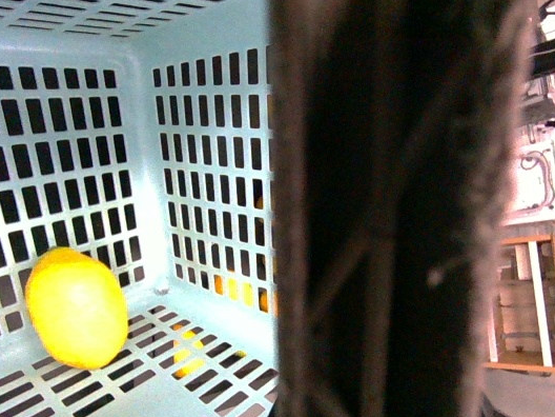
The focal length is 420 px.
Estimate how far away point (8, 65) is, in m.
0.253
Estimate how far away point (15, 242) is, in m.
0.279
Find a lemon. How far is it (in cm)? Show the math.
Position in the image: (76, 308)
Opposite edges: (49, 252), (105, 364)
Apparent size = √((105 - 49)² + (364 - 252)²) = 125 px
Physical size ≈ 8.6 cm
Depth = focal length · physical size / apparent size = 420 · 8.6 / 125 = 28.9 cm
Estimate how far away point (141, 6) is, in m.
0.230
